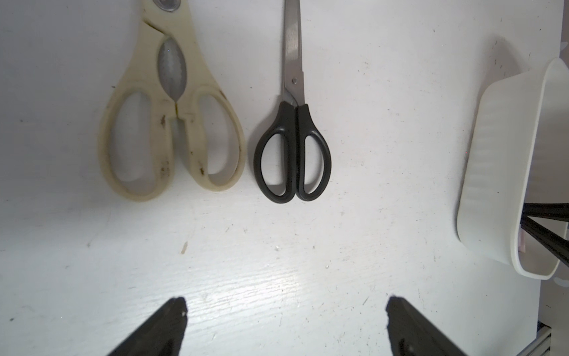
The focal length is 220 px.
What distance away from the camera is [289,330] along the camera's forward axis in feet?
0.635

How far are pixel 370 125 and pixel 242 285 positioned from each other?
7.04 inches

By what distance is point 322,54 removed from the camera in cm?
19.3

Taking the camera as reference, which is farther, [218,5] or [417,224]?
[417,224]

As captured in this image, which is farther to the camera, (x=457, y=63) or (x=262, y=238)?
(x=457, y=63)

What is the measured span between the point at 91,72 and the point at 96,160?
4.6cm

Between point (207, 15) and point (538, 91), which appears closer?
point (207, 15)

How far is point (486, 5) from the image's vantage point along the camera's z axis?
12.08 inches

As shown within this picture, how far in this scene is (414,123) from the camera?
25.0cm

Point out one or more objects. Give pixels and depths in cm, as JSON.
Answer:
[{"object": "black scissors", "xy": [293, 150], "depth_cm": 17.4}]

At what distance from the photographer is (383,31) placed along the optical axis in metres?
0.222

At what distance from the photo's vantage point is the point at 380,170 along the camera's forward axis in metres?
0.230

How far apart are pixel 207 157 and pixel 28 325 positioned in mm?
127

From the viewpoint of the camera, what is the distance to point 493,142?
278 millimetres

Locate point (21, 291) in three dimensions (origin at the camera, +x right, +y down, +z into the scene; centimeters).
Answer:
(-13.9, 5.6, 12.0)

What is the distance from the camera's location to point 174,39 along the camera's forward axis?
13.7 centimetres

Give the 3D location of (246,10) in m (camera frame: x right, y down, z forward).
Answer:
(-0.028, -0.113, 0.164)

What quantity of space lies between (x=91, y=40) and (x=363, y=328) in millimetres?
310
